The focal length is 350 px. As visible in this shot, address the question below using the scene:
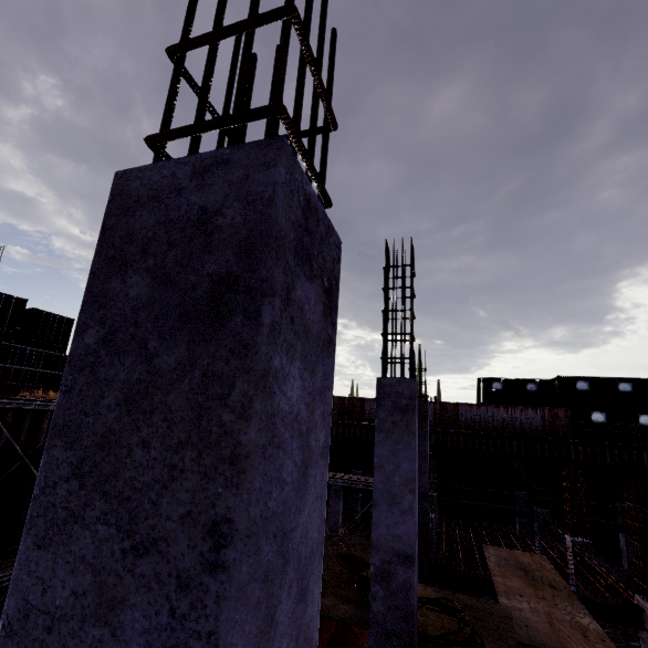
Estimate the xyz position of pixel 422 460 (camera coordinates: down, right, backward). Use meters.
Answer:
(3.72, 2.68, -9.72)

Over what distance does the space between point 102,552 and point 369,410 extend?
32.6 meters

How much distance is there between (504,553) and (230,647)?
12.8 metres

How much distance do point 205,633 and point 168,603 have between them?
3.8 inches

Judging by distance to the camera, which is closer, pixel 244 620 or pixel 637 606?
pixel 244 620

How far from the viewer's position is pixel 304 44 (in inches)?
49.1

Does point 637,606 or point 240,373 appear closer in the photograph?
point 240,373

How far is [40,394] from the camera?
15672 millimetres

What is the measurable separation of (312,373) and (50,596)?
2.70 feet

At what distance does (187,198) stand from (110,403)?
1.94 feet

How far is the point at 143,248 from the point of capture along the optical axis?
1.00m

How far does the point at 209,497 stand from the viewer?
0.74m

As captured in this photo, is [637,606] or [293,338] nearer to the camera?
[293,338]

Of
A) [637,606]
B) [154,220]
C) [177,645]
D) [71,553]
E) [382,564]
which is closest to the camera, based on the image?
[177,645]

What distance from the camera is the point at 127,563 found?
2.47ft

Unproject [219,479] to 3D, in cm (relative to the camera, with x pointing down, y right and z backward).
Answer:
(33, -22, -74)

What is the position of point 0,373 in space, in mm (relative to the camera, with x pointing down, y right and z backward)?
(1488, -9806, -10401)

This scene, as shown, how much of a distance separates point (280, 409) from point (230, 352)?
20cm

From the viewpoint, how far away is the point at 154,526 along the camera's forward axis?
0.76m

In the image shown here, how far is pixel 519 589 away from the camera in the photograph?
8.14m

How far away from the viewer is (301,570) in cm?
101

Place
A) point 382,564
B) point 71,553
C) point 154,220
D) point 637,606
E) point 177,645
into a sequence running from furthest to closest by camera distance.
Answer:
1. point 637,606
2. point 382,564
3. point 154,220
4. point 71,553
5. point 177,645

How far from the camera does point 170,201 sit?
101 centimetres
